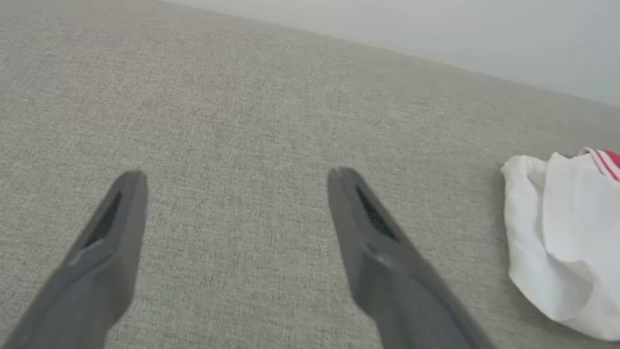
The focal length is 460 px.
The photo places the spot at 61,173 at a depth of 222 millimeters.
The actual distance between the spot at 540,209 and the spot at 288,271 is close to 141 millimeters.
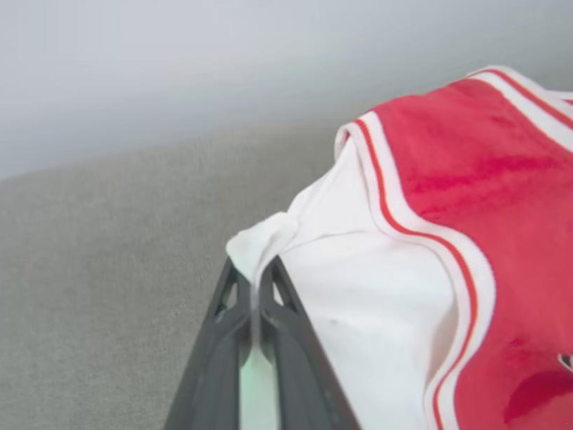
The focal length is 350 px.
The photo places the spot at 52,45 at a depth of 309 millimeters.
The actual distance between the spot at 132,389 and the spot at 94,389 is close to 28 millimeters.
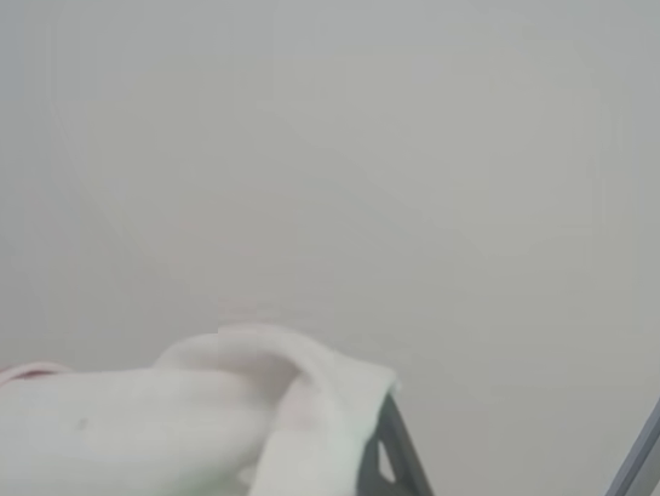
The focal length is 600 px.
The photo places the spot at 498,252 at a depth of 458 millimeters.
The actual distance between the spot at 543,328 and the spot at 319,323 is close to 179 millimeters.
